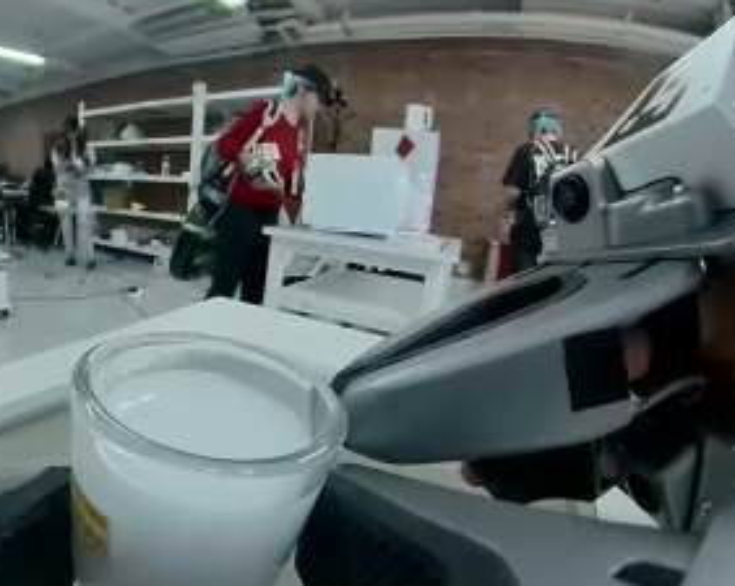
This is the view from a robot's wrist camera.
The estimated depth of point (48, 287) from the camera is 2.36 metres.
As the crow flies, point (6, 110) to point (181, 167) is 3.76 metres.
When point (181, 167) and point (342, 24) are compared by camera distance, the farther is point (181, 167).
From the lens, point (6, 110) is about 3.97 metres away.
